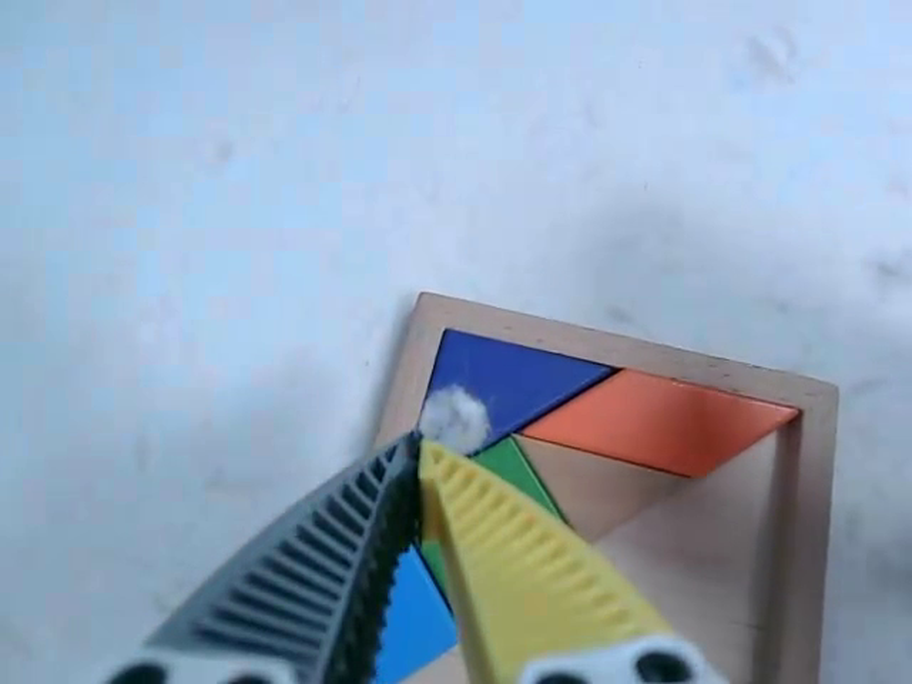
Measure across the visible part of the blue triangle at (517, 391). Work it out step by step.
True size ~ 2.5 cm
Edges: (507, 434), (528, 348)
Apparent size = sqrt((528 - 507)**2 + (434 - 348)**2) = 89 px
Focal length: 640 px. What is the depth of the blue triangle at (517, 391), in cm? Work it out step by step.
Depth = focal length * true size / apparent size = 640 * 2.5 / 89 = 18.0 cm
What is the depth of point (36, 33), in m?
0.23
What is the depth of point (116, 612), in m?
0.17
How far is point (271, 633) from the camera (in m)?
0.08
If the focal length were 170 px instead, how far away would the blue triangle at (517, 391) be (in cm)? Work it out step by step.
Depth = focal length * true size / apparent size = 170 * 2.5 / 89 = 4.8 cm
